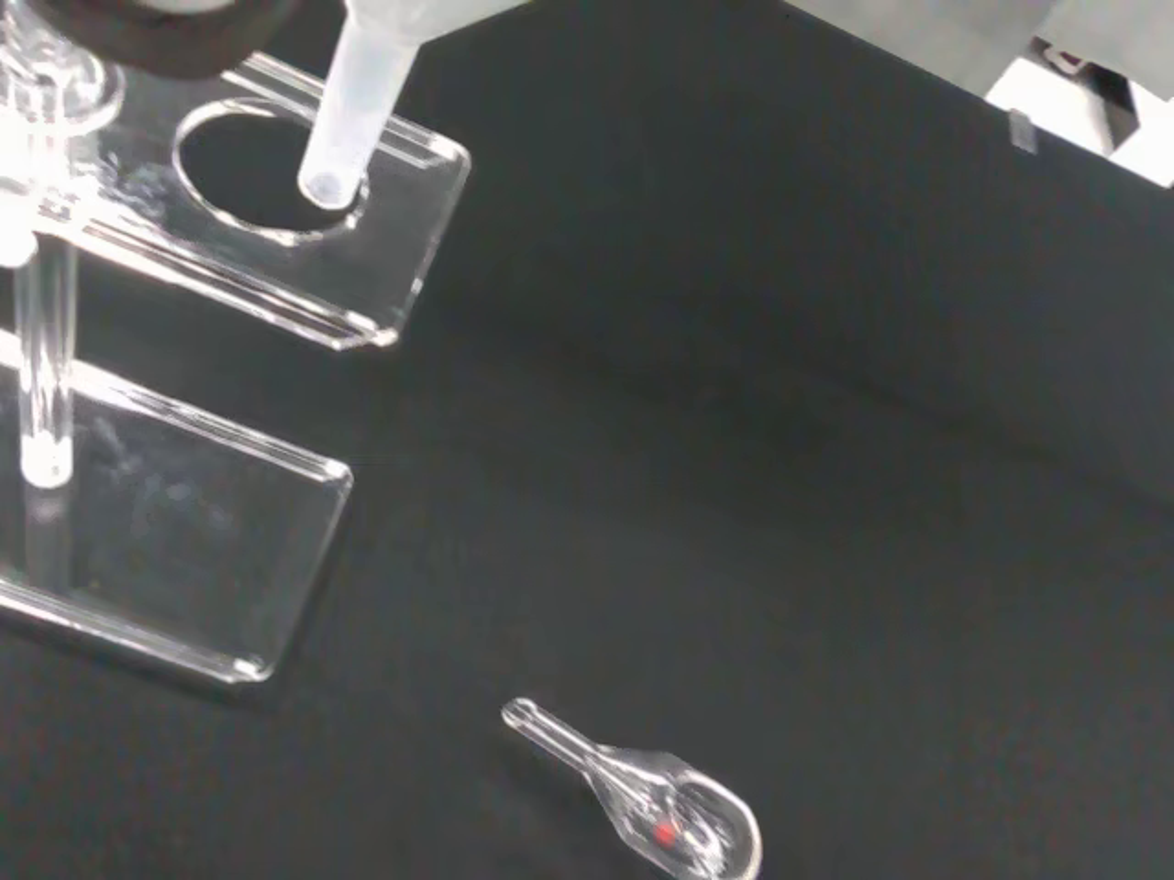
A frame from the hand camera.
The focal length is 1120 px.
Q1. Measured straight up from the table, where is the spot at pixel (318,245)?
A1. 18 centimetres

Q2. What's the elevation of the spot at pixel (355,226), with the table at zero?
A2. 18 centimetres

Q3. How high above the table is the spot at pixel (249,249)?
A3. 18 centimetres

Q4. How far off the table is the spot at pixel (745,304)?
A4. 0 centimetres

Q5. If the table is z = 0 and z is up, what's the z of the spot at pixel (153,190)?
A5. 18 centimetres

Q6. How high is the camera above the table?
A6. 39 centimetres

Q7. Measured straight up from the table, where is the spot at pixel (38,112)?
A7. 18 centimetres

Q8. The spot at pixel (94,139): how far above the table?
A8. 18 centimetres

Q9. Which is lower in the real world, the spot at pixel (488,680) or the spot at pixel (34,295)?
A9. the spot at pixel (488,680)

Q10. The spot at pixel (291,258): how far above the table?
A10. 18 centimetres

